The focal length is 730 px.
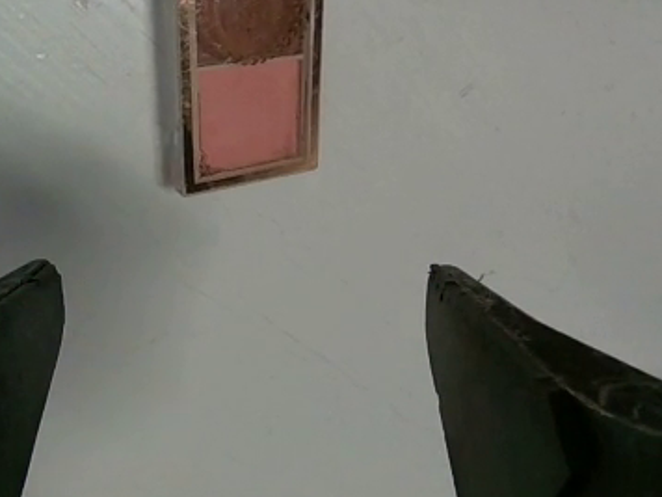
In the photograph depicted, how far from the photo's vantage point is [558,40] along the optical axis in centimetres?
28.0

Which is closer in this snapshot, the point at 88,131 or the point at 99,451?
the point at 88,131

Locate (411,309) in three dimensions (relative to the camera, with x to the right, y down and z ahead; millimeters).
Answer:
(32, 24, 299)

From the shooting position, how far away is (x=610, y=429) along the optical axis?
7.2cm

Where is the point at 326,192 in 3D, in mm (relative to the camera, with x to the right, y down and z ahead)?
(-2, -19, 248)

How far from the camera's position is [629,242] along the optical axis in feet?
1.21

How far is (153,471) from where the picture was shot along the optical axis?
0.26 m

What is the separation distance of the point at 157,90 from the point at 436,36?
10.0 centimetres

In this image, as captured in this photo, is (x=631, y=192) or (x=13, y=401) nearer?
(x=13, y=401)

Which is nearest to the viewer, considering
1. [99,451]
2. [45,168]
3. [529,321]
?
[529,321]

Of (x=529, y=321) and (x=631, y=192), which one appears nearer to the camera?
(x=529, y=321)

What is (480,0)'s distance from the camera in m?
0.25

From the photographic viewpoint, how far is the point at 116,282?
0.22 m

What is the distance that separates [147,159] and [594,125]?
0.20 meters

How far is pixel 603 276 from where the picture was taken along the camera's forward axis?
0.37 m

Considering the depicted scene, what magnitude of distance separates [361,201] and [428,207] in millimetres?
33

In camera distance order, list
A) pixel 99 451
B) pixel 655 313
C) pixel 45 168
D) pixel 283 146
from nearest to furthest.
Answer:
pixel 45 168
pixel 283 146
pixel 99 451
pixel 655 313

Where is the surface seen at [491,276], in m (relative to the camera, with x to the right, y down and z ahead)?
(0.068, 0.011, 0.319)

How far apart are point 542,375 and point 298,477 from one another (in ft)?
0.76

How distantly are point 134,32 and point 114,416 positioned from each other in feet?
0.41

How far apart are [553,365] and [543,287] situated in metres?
0.26

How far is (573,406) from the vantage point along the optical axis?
0.08m

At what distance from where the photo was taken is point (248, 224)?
0.771 ft
